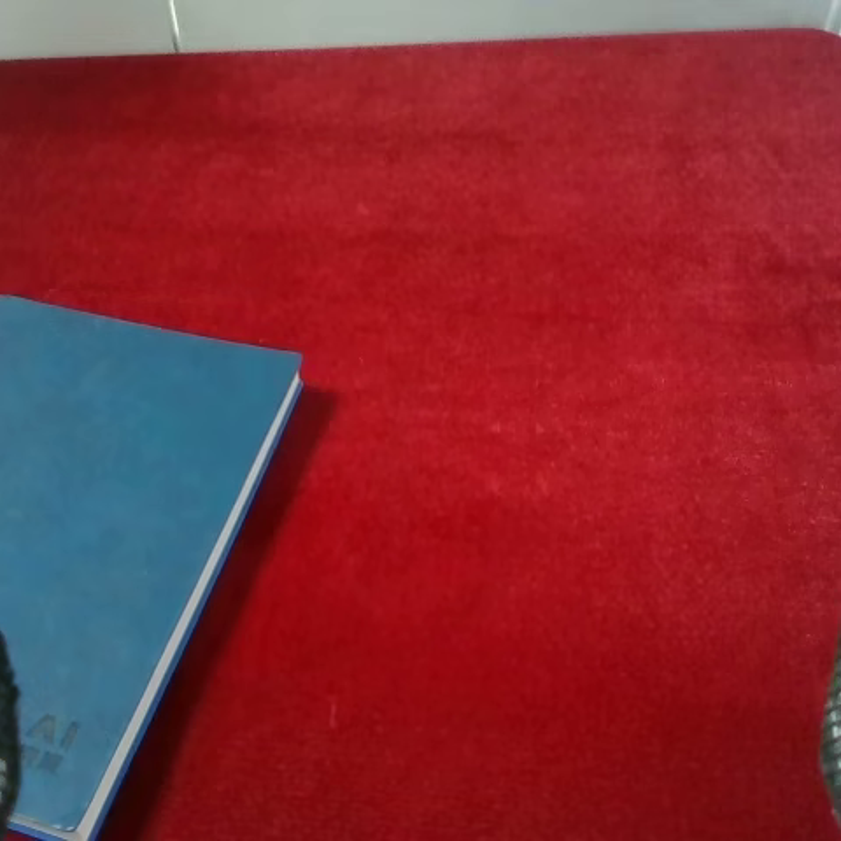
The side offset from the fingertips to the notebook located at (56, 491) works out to 12.5 centimeters left.
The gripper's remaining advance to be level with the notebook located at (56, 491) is 28.3 centimeters.
